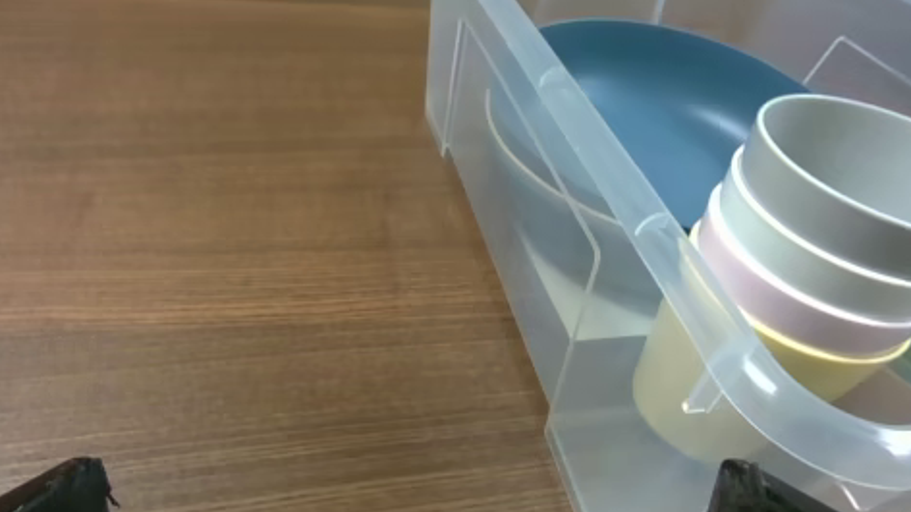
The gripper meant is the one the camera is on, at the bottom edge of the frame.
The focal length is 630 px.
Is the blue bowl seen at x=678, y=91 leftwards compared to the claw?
No
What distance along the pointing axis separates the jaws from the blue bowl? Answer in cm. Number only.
34.4
